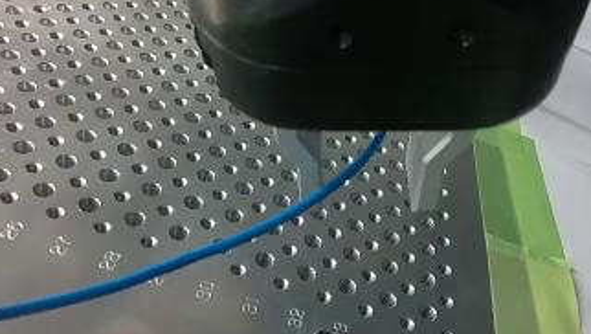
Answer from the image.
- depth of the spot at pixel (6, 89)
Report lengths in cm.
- Estimated at 28.7 cm.
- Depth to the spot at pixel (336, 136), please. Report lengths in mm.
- I'd say 334 mm.
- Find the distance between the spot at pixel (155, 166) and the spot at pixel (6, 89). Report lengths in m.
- Somewhere around 0.084 m.
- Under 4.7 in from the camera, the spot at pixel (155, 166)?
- no
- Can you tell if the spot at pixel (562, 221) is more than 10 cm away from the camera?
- yes
